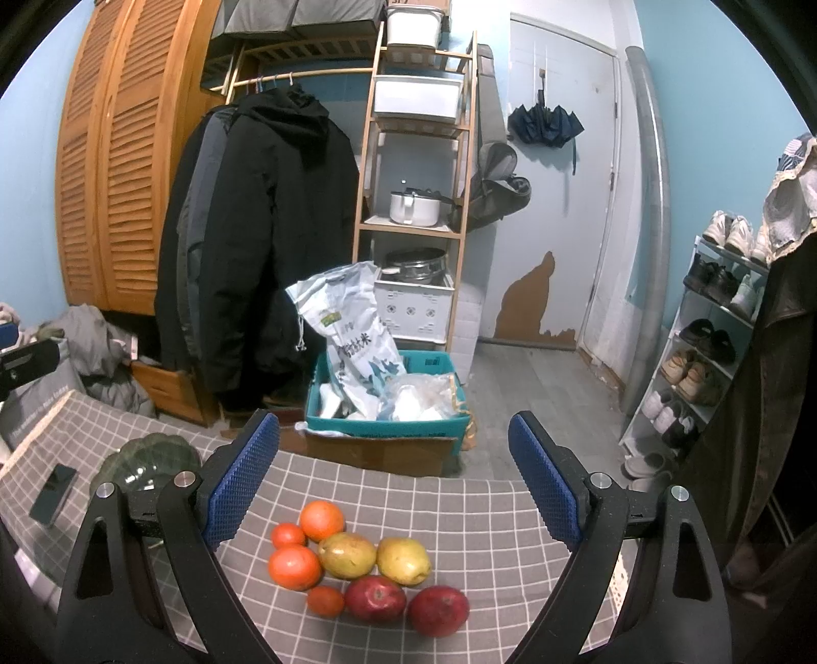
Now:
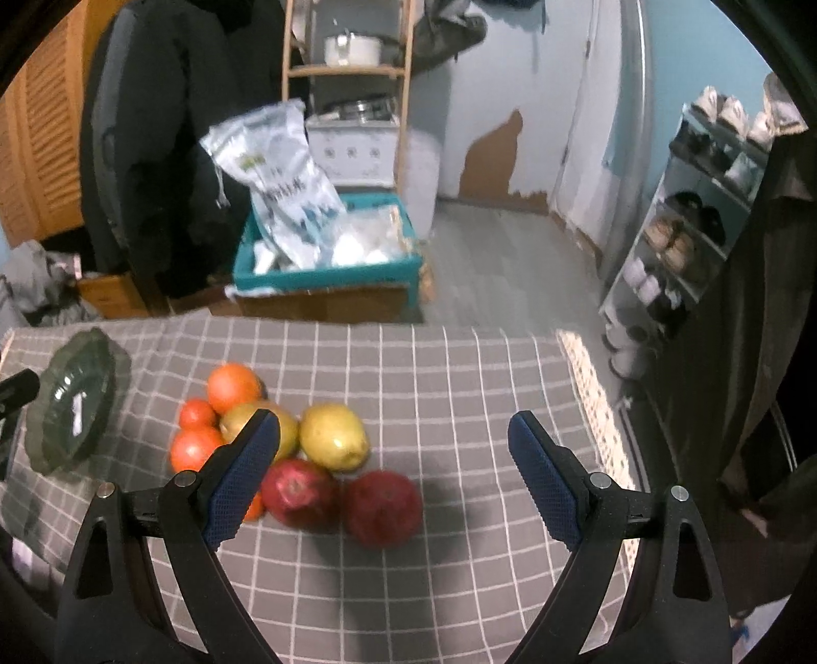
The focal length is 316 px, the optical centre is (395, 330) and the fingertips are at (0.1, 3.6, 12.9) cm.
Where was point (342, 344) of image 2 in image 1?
[409, 492]
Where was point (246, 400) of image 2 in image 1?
[335, 530]
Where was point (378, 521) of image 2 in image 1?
[440, 618]
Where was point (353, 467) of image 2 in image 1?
[418, 583]
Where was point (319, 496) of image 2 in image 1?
[396, 601]
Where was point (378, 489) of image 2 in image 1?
[440, 597]
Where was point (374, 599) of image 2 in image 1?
out of view
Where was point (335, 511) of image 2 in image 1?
[402, 614]
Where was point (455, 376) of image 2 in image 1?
[495, 519]
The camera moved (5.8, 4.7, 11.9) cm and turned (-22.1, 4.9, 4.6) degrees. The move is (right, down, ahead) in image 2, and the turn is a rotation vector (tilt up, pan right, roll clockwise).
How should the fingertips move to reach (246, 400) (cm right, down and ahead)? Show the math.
In image 1: (335, 530)
Lens distortion: too large to triangulate
Estimated depth ~ 29.2 cm
Right of the camera ~ -15.2 cm
Down from the camera ~ 7.2 cm
Offset = (right, down, depth) - fingertips = (-15.2, 7.2, 29.2) - (0.1, 3.6, 12.9) = (-15.3, 3.6, 16.3) cm
If I closed now, would that point be between the fingertips? no
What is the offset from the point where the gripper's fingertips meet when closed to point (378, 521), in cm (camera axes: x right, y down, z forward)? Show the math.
In image 1: (440, 618)
Lens distortion: too large to triangulate
Estimated depth ~ 22.0 cm
Right of the camera ~ -1.3 cm
Down from the camera ~ 15.3 cm
Offset = (right, down, depth) - fingertips = (-1.3, 15.3, 22.0) - (0.1, 3.6, 12.9) = (-1.4, 11.7, 9.1) cm
If I closed now, would that point be between the fingertips? no
